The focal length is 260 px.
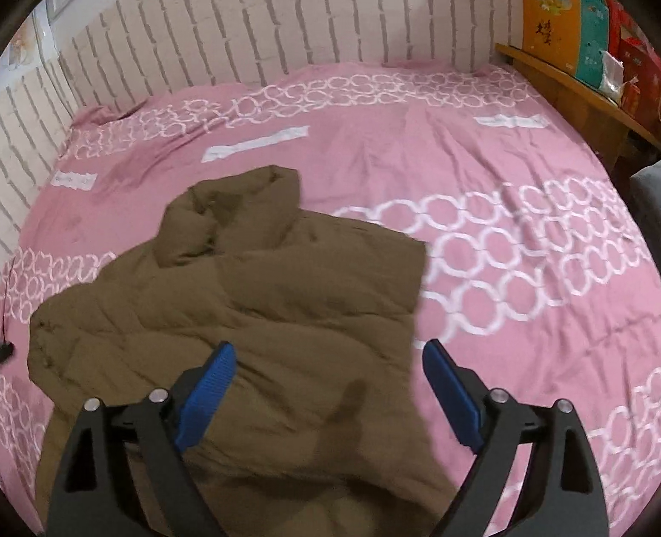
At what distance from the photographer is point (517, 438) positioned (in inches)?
1.85

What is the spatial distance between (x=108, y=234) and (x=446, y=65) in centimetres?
107.8

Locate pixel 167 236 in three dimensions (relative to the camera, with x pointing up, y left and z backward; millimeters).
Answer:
(42, 213, -294)

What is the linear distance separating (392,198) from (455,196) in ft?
0.313

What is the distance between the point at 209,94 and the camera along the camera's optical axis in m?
0.604

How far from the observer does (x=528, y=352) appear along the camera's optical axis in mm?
209

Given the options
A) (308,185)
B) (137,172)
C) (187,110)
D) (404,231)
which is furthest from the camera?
(187,110)

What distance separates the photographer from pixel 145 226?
0.385 m

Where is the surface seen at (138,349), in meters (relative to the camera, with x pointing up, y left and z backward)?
(-0.087, 0.208, -0.219)

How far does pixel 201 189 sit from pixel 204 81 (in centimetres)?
65.4

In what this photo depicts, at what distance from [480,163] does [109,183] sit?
0.824m

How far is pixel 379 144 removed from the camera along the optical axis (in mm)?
425

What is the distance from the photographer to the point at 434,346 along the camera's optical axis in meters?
0.103

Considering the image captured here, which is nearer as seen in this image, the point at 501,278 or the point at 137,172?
the point at 501,278

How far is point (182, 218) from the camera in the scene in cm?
31.2

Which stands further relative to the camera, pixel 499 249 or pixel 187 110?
pixel 187 110

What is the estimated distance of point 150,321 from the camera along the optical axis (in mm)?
235
